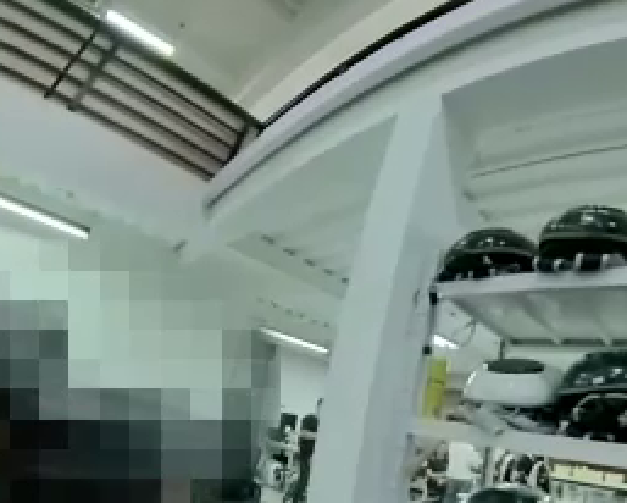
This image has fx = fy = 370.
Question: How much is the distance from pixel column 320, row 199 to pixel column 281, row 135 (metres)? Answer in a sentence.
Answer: Measured point to point, pixel column 320, row 199 and pixel column 281, row 135 are 0.455 m apart.

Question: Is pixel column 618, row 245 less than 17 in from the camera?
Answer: No

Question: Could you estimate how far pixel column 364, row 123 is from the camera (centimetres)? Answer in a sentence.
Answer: Seen from the camera, pixel column 364, row 123 lies at a depth of 180.6 cm.

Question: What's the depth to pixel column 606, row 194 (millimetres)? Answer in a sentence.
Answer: Along the camera's viewing axis, pixel column 606, row 194 is 1714 mm out.

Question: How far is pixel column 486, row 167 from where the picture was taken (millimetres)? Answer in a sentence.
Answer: The z-distance from the camera to pixel column 486, row 167 is 2011 mm.

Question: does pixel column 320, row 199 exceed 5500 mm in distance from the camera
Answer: No

